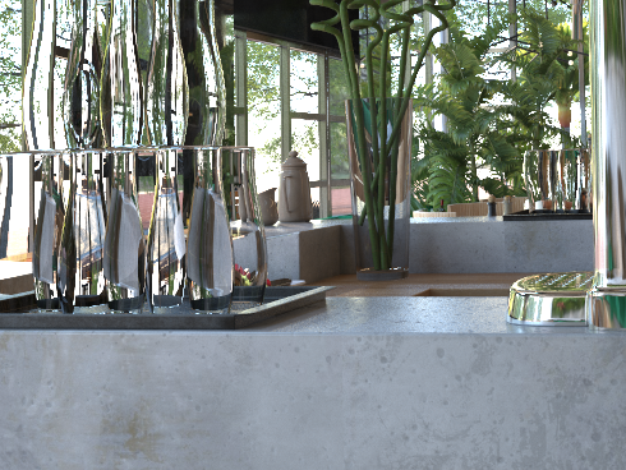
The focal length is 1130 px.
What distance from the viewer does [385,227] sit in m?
3.23

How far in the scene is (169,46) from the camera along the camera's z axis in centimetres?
141

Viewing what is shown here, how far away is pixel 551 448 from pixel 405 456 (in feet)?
0.52

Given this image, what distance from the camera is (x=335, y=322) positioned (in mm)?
1348

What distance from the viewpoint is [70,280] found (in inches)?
56.5

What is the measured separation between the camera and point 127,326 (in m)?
1.38

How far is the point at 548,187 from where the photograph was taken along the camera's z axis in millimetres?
3343

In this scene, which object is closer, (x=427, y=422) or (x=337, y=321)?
(x=427, y=422)

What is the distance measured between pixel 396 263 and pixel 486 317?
193 cm

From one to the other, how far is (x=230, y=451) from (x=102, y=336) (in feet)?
0.66

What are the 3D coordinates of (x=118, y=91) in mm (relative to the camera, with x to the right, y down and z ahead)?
(-231, -173, 1393)

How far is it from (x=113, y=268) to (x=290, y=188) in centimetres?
235

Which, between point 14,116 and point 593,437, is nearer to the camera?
point 593,437

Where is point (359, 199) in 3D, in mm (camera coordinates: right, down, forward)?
(132, -99, 3252)

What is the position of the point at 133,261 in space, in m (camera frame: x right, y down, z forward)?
(-0.21, 0.03, 1.44)

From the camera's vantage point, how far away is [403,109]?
3.22m

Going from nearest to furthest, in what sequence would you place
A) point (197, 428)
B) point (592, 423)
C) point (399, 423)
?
point (592, 423) < point (399, 423) < point (197, 428)

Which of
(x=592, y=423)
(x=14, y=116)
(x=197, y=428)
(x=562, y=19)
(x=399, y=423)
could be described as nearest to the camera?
(x=592, y=423)

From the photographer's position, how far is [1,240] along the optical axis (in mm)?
1483

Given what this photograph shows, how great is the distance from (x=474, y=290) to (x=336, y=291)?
363 mm

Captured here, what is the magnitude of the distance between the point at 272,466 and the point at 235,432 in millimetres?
56

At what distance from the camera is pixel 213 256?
1381 millimetres

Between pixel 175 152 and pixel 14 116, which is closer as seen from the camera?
pixel 175 152
